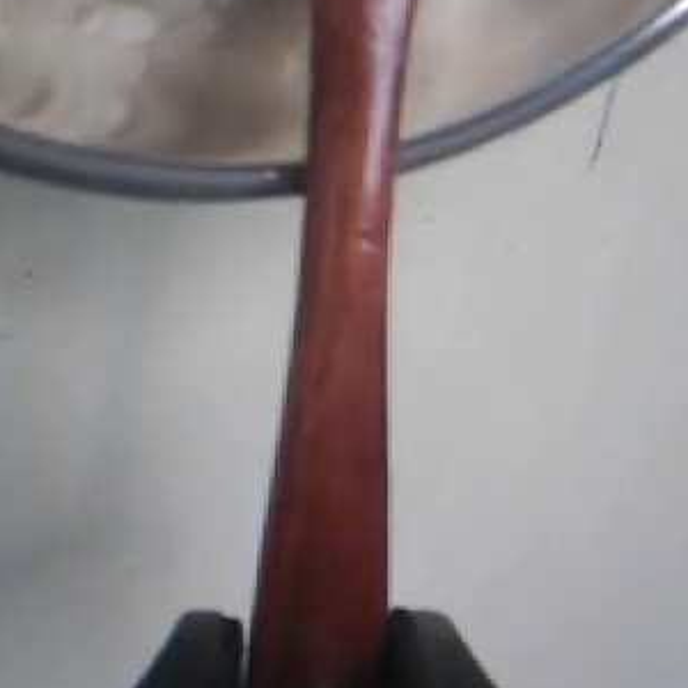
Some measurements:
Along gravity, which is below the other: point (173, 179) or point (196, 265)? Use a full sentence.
Of point (173, 179) and point (196, 265), point (196, 265) is lower.

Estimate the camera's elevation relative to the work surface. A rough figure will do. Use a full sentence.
The lens's height over the work surface is 134 mm.

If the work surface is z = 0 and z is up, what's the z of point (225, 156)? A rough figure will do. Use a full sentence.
Measured up from the work surface, point (225, 156) is at 63 mm.

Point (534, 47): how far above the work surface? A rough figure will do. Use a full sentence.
Measured up from the work surface, point (534, 47) is at 58 mm.

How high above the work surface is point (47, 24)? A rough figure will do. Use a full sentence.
Point (47, 24) is 43 mm above the work surface.

